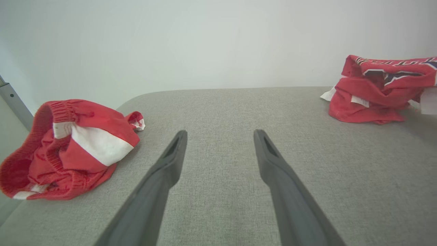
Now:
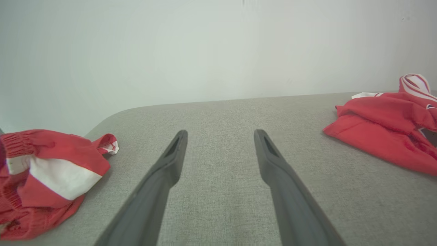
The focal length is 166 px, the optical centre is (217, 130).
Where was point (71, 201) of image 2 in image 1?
[106, 167]
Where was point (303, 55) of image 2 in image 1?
[322, 46]
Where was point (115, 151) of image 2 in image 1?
[142, 128]
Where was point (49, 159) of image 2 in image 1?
[88, 127]
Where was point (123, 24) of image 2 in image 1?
[146, 9]
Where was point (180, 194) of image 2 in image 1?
[205, 167]
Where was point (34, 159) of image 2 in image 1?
[75, 126]
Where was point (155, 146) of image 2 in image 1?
[179, 125]
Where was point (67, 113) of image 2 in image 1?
[87, 96]
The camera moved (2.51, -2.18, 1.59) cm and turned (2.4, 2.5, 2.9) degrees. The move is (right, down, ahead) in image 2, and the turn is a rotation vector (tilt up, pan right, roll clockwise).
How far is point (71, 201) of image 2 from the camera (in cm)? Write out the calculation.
Match in image 1: (106, 167)
Lens distortion: too large to triangulate
Depth by eye ≈ 20.2 cm
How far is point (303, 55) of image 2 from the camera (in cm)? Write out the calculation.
Match in image 1: (322, 46)
Lens distortion: small
Corrected for the turn = (322, 46) rotated by (-2.4, -2.5, -2.9) degrees = (306, 52)
Parallax in x = 306 - 303 = 3 px, too small to triangulate
Depth by eye ≈ 57.1 cm
